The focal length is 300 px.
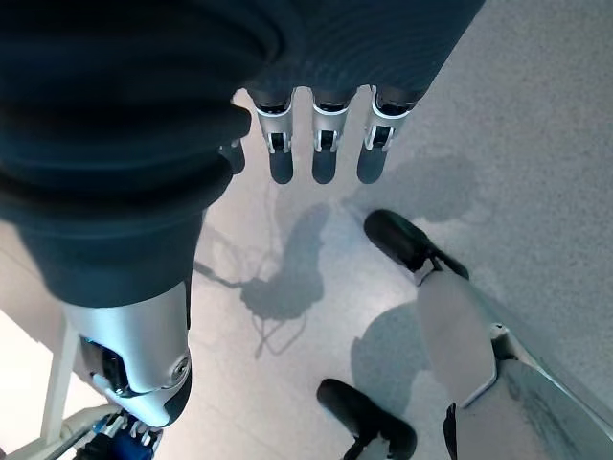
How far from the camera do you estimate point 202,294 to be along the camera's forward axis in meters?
0.74

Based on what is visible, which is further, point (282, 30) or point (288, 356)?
point (288, 356)

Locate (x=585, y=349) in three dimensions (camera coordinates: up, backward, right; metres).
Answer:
(-0.164, -0.470, 0.458)

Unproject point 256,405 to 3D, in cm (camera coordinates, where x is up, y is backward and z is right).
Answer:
(-36.8, -69.7, -7.9)

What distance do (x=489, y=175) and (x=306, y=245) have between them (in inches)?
13.33

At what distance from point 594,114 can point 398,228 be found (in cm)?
31.9

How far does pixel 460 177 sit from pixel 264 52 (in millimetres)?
538

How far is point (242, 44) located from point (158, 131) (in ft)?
0.08

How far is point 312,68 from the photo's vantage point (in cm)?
8.5

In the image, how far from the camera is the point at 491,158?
499mm

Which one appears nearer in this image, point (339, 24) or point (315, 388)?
point (339, 24)

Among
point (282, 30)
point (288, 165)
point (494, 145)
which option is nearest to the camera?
point (282, 30)

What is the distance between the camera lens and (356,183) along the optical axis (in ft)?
1.91

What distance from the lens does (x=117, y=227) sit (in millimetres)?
70

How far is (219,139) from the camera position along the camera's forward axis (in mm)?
73

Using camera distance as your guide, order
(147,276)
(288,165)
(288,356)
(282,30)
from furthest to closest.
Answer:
(288,356) > (288,165) > (147,276) > (282,30)

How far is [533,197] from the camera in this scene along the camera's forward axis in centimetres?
48.2

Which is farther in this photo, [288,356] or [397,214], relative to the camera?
[288,356]

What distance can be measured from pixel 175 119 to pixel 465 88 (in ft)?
1.93

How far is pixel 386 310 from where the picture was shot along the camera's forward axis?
57.6cm

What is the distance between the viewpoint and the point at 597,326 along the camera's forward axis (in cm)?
46.3

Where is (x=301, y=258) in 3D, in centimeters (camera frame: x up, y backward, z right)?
(-3.0, -63.2, 2.1)

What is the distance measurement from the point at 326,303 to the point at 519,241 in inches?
13.61
